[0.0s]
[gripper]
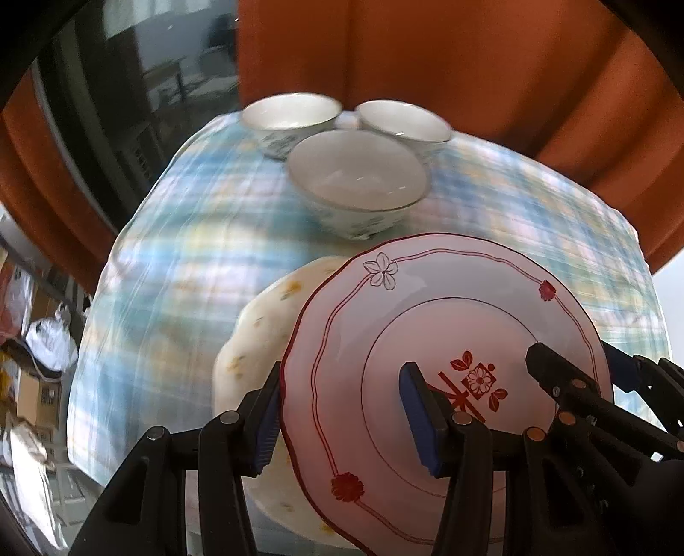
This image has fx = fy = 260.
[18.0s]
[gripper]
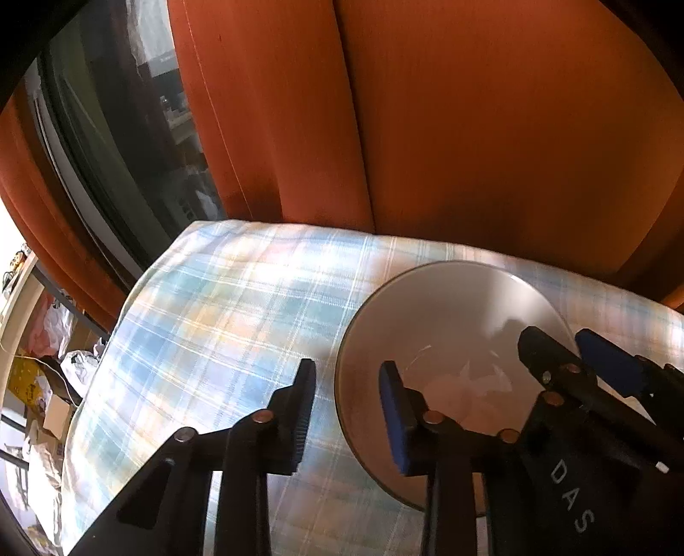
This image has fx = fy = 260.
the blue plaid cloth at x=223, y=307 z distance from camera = 0.217 m.
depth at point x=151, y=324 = 0.212 m.
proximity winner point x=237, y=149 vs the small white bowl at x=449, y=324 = The small white bowl at x=449, y=324.
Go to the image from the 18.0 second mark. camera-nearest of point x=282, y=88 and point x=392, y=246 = Point x=282, y=88.
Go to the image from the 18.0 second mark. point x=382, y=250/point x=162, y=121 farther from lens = Point x=162, y=121.
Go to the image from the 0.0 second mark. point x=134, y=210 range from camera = 0.886 m.
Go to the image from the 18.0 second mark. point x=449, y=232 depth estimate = 0.233 m.
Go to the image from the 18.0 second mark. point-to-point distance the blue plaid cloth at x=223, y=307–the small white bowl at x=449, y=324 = 0.185 m.
